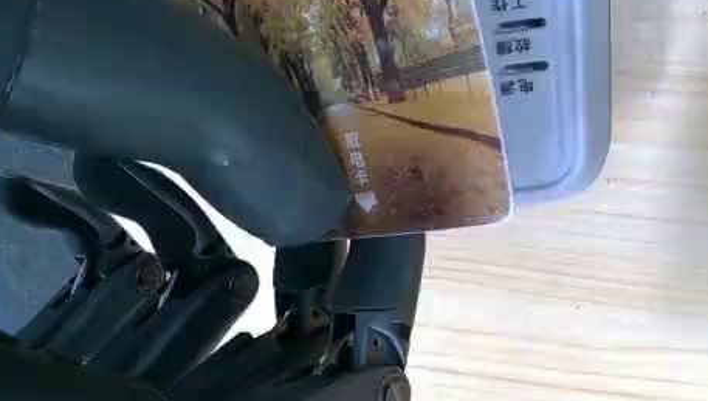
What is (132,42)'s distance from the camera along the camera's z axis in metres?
0.085

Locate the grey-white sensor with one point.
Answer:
[552, 23]

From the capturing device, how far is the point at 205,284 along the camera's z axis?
147 mm

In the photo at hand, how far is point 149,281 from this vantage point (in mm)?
145

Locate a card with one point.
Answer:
(343,23)

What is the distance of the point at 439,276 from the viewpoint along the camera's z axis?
9.60 inches

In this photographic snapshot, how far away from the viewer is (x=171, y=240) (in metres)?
0.148
